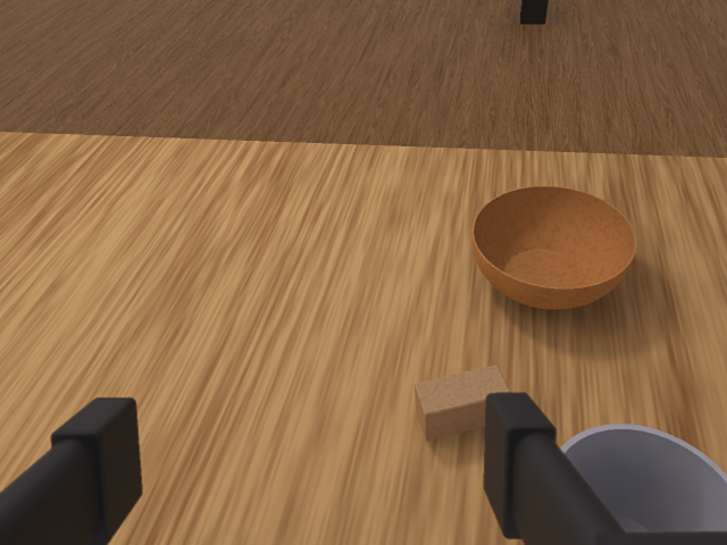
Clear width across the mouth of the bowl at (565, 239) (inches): 4.4 in
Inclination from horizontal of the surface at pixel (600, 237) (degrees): 58°
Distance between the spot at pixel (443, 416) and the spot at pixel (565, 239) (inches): 7.9 in
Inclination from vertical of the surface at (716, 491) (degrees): 1°
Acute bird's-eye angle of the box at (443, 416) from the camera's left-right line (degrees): 12°
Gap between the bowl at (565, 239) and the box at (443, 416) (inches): 2.3 in
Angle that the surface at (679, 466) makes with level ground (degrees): 89°
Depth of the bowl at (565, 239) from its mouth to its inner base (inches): 1.7 in
